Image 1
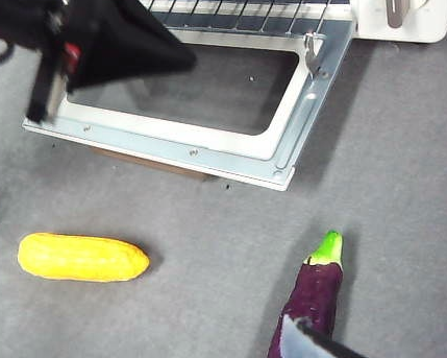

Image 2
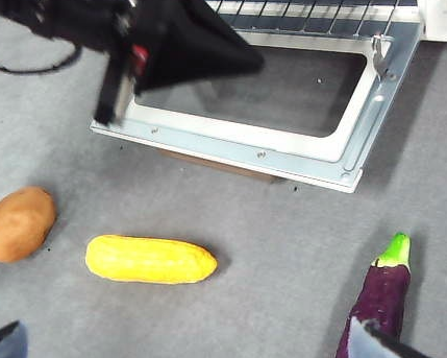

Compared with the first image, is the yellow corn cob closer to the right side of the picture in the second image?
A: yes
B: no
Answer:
A
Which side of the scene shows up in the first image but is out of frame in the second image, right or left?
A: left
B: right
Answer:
B
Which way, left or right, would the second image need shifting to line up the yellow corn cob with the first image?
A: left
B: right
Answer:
A
